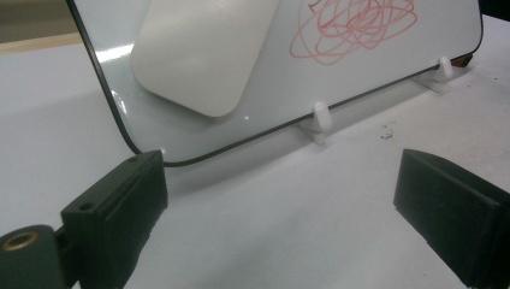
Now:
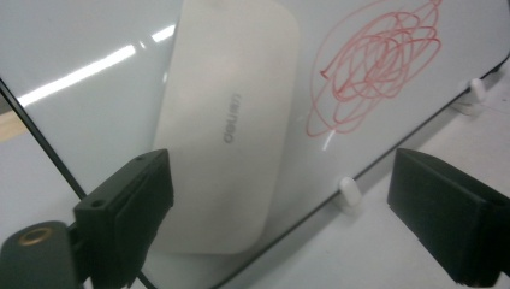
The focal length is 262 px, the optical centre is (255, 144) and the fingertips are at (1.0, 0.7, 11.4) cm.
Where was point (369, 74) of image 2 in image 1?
[351, 21]
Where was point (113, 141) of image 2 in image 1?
out of view
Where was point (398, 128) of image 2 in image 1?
[372, 77]
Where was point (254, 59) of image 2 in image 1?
out of view
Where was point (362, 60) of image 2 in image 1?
[346, 8]
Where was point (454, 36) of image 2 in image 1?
[429, 15]
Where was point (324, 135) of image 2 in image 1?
[305, 59]
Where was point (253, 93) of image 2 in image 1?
out of view
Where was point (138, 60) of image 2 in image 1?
out of view
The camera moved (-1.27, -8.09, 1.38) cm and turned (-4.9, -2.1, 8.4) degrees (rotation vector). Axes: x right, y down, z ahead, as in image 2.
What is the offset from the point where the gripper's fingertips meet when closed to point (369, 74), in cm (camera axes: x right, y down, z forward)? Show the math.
Same point in image 1: (351, 21)
Lens distortion: small
Corrected for the turn = (351, 21) rotated by (4.9, 2.1, -8.4) degrees = (345, -24)
Shift in y = -24 - 74 = -98 px
Pixels from centre = -24 - 144 = -168 px
Depth = (focal length × move down - pixels from centre × move ahead) / shift = (262 × (-8.09) - (-168) × 1.38) / (-98) = (-2119.58 - (-231.84)) / (-98) = -1887.74 / (-98) = 19.3 cm
Right of the camera = (x - centre x) × depth / focal length = (369 - 255) × 19.3 / 262 = 8.4 cm
Down from the camera = (y - centre y) × depth / focal length = (74 - 144) × 19.3 / 262 = -5.2 cm
From the fingertips = (right, down, depth) - fingertips = (8.4, -5.2, 19.3) - (1.0, 0.7, 11.4) = (7.4, -5.9, 7.9) cm
Between the fingers? no
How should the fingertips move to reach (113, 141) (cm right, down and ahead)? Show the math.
Same point in image 1: out of view, so can't triangulate
Depth by eye ≈ 12.7 cm
Right of the camera = (x - centre x) × depth / focal length = (113 - 255) × 12.7 / 262 = -6.9 cm
Down from the camera = (y - centre y) × depth / focal length = (141 - 144) × 12.7 / 262 = -0.1 cm
From the fingertips = (right, down, depth) - fingertips = (-6.9, -0.1, 12.7) - (1.0, 0.7, 11.4) = (-7.9, -0.8, 1.3) cm
Between the fingers? no
